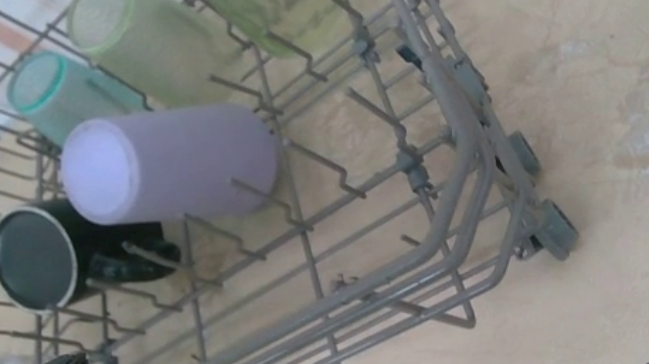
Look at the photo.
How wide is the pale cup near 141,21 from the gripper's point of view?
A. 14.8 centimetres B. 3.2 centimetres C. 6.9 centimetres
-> C
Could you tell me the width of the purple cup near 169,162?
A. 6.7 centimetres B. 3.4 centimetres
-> A
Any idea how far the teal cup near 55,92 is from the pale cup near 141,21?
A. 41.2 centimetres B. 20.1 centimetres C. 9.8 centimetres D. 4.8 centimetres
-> C
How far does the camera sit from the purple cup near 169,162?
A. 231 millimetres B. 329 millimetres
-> B
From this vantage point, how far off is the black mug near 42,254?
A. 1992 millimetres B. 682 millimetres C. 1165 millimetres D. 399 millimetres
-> D
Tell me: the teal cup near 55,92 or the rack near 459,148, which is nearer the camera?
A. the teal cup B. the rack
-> B
